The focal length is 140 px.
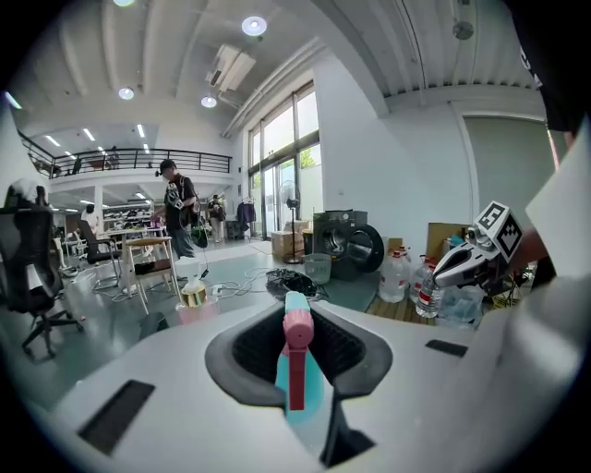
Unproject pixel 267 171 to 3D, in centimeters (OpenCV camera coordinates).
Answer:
(-91.7, -214.1, 454.5)

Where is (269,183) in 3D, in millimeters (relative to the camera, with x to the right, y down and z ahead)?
(-836, -1691, 4527)

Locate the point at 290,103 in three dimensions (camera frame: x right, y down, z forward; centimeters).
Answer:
(-11.6, -413.5, 352.7)

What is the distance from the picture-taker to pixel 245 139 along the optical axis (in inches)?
200.18

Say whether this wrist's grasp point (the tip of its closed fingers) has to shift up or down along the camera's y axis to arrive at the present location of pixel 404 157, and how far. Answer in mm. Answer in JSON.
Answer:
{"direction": "up", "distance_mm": 1189}

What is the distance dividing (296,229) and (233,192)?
4.507 metres

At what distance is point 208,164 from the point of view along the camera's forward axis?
5228 millimetres

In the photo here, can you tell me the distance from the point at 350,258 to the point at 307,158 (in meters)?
2.895

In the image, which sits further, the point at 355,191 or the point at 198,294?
the point at 355,191

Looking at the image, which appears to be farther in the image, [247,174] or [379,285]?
[247,174]

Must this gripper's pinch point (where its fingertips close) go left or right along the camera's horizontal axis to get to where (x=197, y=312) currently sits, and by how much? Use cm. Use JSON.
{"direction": "left", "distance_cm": 16.3}

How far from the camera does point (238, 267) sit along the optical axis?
2333 mm

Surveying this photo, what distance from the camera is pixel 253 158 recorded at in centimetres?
519.3

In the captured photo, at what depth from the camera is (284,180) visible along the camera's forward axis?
4.016 metres

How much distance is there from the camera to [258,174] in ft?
16.238

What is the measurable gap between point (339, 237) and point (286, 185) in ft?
7.691

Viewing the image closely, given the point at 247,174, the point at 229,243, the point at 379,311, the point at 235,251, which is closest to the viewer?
the point at 379,311

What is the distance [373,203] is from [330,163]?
1.149 m

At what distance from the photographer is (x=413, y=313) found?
113.2 centimetres

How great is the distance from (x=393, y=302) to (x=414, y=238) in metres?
1.047

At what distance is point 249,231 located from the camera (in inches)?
219.38

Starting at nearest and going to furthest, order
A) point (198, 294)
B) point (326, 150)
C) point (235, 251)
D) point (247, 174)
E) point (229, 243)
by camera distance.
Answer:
point (198, 294) → point (326, 150) → point (235, 251) → point (229, 243) → point (247, 174)

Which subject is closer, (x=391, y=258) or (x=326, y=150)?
(x=391, y=258)

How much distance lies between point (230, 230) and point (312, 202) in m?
3.868

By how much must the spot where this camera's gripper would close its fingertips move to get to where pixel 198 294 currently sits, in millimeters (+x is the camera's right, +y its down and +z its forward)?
(-167, 47, 86)

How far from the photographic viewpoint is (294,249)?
265.4cm

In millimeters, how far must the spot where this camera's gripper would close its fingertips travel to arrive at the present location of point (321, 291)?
1552
